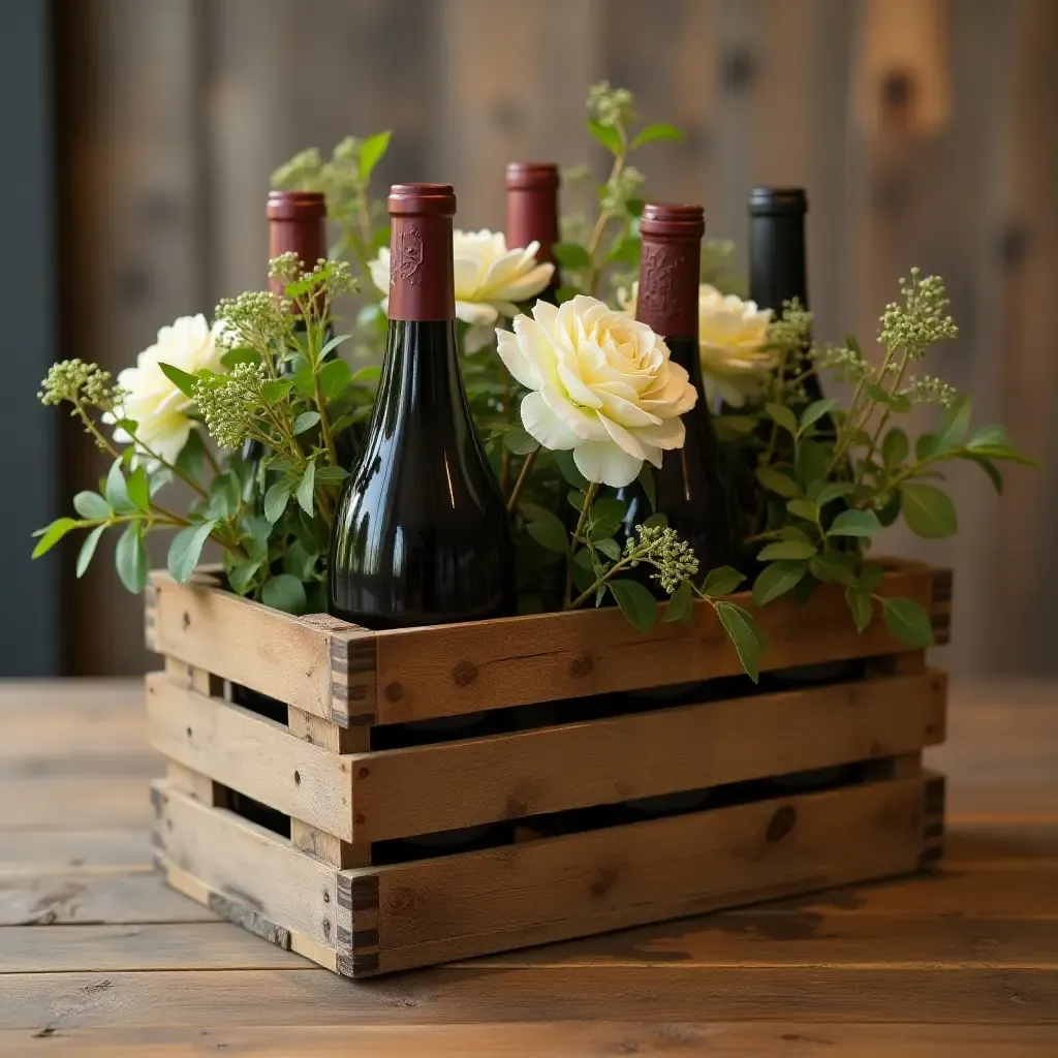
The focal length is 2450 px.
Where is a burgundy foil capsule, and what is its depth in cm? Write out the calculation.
Location: (670, 268)
Opposite edges: (668, 337), (672, 204)
Apparent size = sqrt((672 - 668)^2 + (337 - 204)^2) = 133 px
Real size ≈ 6.2 cm
Distance = focal length * real size / apparent size = 2450 * 6.2 / 133 = 114.2 cm
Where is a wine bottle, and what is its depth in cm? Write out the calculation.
Location: (698, 453)
Opposite edges: (677, 208), (686, 808)
Apparent size = sqrt((686 - 677)^2 + (808 - 208)^2) = 600 px
Real size ≈ 28.8 cm
Distance = focal length * real size / apparent size = 2450 * 28.8 / 600 = 117.6 cm
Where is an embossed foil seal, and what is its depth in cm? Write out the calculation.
Location: (422, 252)
Opposite edges: (422, 184), (423, 319)
Apparent size = sqrt((423 - 422)^2 + (319 - 184)^2) = 135 px
Real size ≈ 5.9 cm
Distance = focal length * real size / apparent size = 2450 * 5.9 / 135 = 107.1 cm
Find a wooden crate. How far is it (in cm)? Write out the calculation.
Location: (527, 773)
Opposite edges: (159, 785), (939, 741)
Apparent size = sqrt((939 - 159)^2 + (785 - 741)^2) = 781 px
Real size ≈ 36.1 cm
Distance = focal length * real size / apparent size = 2450 * 36.1 / 781 = 113.2 cm
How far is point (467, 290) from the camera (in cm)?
117.2
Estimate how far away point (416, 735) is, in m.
1.094
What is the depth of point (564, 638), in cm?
110.2
